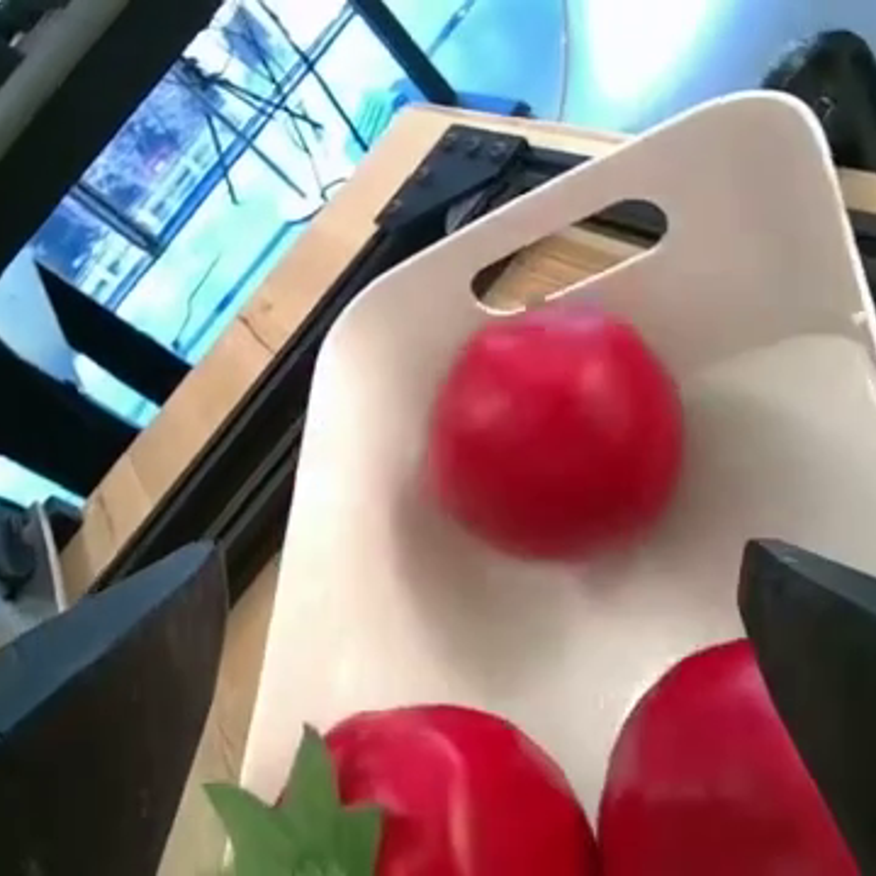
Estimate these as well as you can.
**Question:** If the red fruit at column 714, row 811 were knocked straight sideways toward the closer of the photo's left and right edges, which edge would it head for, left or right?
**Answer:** Right

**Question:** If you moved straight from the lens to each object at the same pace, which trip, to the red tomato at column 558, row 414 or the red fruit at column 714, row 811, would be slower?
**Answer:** The red tomato

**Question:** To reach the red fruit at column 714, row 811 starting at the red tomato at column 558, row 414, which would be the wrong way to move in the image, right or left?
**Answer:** Left

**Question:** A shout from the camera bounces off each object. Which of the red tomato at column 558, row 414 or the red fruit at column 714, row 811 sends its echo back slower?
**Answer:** The red tomato

